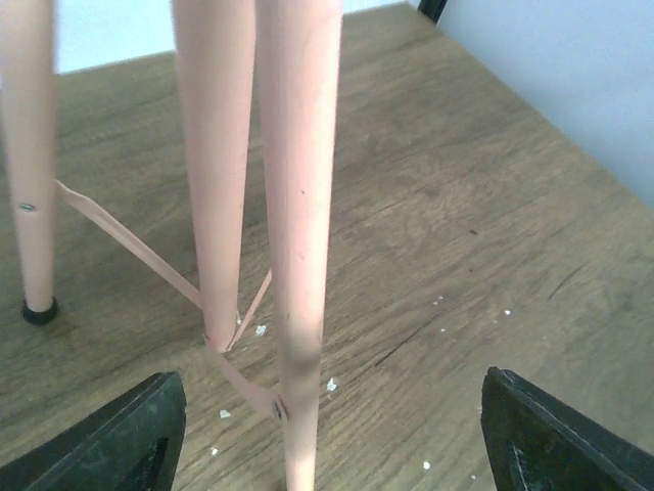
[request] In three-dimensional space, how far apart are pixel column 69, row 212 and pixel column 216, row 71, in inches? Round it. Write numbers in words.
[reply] Eleven inches.
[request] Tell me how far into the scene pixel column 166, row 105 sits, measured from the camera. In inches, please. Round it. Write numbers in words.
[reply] Sixteen inches.
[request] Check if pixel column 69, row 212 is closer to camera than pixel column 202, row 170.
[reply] No.
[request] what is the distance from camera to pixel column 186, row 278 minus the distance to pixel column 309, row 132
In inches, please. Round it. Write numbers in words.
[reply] Ten inches.
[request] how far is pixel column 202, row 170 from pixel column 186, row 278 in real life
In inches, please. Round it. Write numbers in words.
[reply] Eight inches.
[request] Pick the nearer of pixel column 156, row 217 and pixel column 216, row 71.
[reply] Pixel column 216, row 71.
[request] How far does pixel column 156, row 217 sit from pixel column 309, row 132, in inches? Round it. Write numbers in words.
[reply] Twelve inches.
